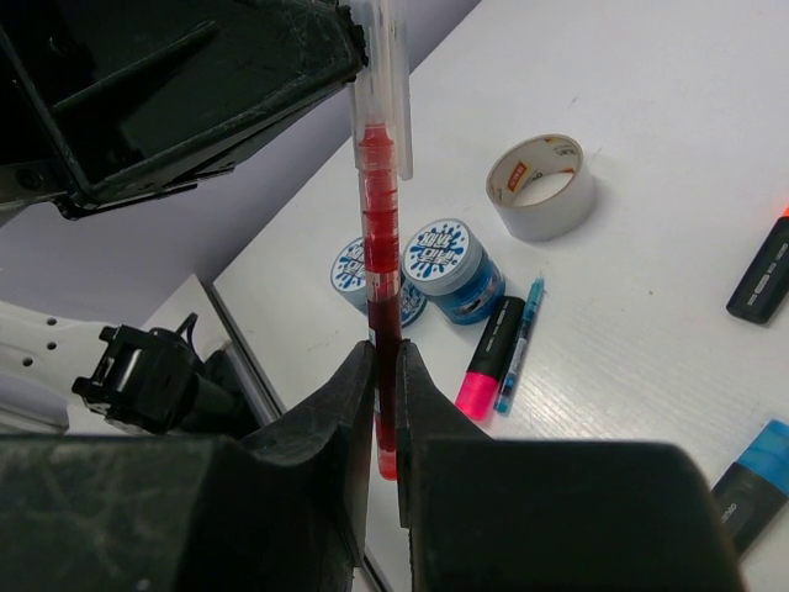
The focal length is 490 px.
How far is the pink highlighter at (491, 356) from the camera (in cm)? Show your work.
Actual size ≈ 2.7 cm
Edges: (475, 350), (508, 363)
Size in pixels = √((508 - 475)² + (363 - 350)²) = 35 px
Distance from the camera = focal length × actual size / size in pixels = 490 × 2.7 / 35 = 37.8 cm
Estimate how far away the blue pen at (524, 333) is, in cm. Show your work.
Actual size ≈ 11.5 cm
Edges: (500, 413), (541, 279)
Size in pixels = √((541 - 500)² + (413 - 279)²) = 140 px
Distance from the camera = focal length × actual size / size in pixels = 490 × 11.5 / 140 = 40.2 cm
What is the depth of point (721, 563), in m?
0.03
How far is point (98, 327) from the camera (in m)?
0.40
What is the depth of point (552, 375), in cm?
35.4
